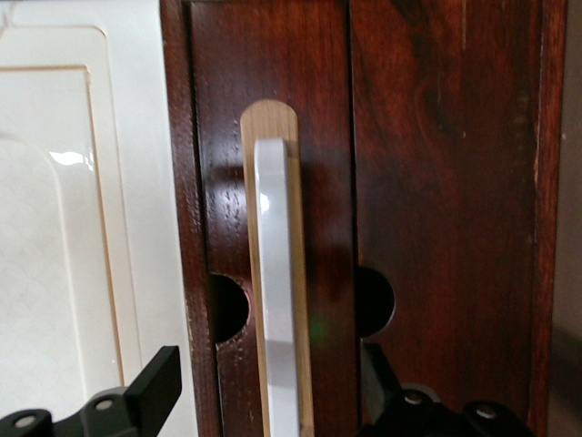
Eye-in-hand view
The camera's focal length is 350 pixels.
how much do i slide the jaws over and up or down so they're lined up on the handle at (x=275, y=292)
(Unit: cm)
0.4 cm to the right, then 2.1 cm up
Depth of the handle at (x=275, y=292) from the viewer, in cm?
around 16.0 cm
